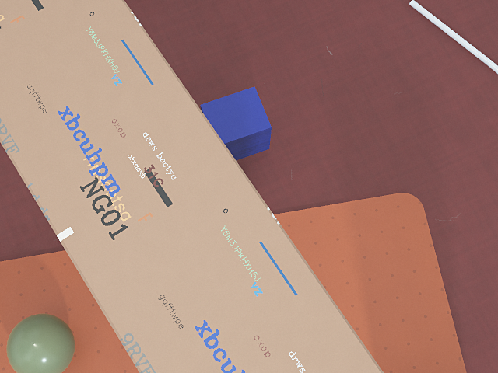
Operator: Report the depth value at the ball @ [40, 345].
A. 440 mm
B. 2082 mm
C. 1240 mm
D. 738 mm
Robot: A.
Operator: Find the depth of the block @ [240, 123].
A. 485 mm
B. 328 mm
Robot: A.
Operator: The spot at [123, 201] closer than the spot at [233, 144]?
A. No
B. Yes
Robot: B.
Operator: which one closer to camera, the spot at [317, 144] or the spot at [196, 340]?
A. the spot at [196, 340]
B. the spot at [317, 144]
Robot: A.
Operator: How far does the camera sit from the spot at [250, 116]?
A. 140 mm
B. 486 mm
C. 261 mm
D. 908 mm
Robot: B.
